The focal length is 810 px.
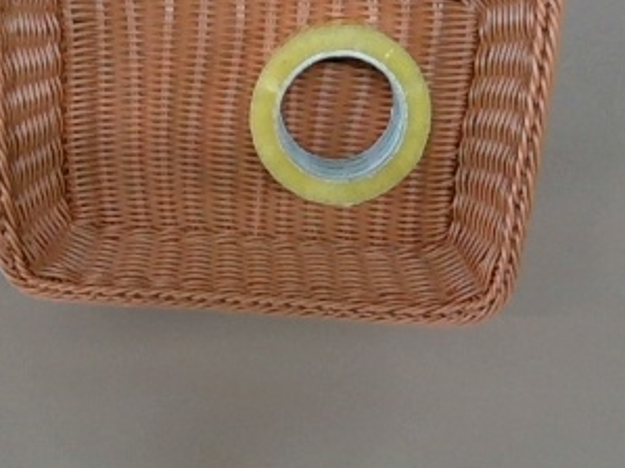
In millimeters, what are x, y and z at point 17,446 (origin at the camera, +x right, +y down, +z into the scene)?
(-233, 168, 618)

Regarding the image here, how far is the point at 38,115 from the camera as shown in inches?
20.49

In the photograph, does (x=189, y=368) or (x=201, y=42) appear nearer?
(x=201, y=42)

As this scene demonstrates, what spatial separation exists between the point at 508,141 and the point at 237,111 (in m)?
0.179

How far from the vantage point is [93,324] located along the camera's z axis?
1.941ft

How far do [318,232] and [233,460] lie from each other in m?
0.200

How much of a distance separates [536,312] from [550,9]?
0.752ft

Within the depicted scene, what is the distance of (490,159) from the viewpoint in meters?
0.545

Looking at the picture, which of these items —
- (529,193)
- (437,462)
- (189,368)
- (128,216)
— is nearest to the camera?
(529,193)

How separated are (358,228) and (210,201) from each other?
10.7cm

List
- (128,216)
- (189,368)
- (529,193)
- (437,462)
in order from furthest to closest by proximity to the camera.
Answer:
(437,462), (189,368), (128,216), (529,193)

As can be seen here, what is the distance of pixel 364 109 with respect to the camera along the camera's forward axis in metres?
0.557

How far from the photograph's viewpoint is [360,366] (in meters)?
0.616

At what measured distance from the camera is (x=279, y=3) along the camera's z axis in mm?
530

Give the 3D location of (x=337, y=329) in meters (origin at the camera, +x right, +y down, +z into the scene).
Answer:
(0.018, 0.071, 0.606)

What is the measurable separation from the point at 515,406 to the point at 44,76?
16.65 inches

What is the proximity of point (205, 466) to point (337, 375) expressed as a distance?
0.131 meters

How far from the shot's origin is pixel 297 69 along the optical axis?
1.630ft

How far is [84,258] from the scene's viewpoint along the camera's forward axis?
543 millimetres

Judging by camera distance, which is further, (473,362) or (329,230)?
(473,362)

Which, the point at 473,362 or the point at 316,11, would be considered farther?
the point at 473,362

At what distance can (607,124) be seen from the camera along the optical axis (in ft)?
1.878

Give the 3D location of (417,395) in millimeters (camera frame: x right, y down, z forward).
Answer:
(80, 125, 627)
